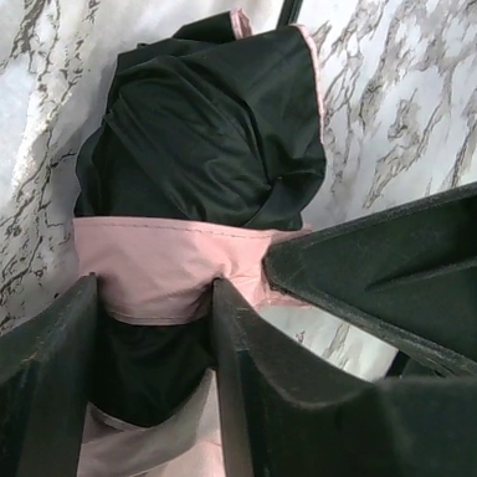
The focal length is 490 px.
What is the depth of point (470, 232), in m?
0.158
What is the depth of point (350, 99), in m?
0.242
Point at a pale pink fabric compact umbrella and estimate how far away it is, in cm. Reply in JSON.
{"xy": [200, 169], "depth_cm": 13.9}
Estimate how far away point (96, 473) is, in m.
0.147
